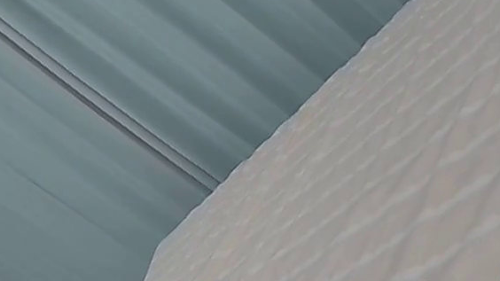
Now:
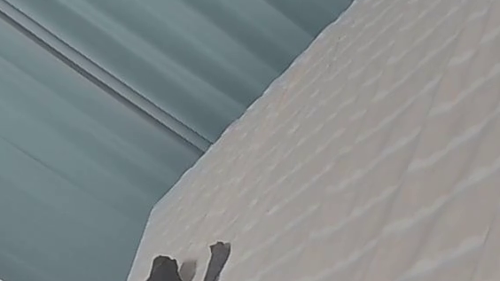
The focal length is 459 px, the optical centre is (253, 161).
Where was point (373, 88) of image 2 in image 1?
[382, 135]
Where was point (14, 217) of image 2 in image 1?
[19, 248]
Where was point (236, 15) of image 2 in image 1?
[247, 57]
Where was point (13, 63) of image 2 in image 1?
[25, 95]
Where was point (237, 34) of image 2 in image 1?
[247, 75]
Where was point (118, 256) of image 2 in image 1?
out of view
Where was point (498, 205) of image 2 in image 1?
out of view
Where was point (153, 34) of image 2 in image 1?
[165, 72]
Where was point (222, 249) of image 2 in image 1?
out of view
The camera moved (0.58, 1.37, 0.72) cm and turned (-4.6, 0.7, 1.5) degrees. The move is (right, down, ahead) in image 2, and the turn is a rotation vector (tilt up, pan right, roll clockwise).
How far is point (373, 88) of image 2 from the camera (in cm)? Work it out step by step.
Match in image 1: (382, 135)
Lens distortion: small
Corrected for the turn = (382, 135) rotated by (4.6, -0.7, -1.5) degrees = (376, 95)
Shift in y = 95 − 88 = 7 px, too small to triangulate
Estimated depth ≈ 82.6 cm
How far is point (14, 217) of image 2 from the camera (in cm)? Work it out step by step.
Match in image 1: (19, 248)
Lens distortion: too large to triangulate
Estimated depth ≈ 220.7 cm
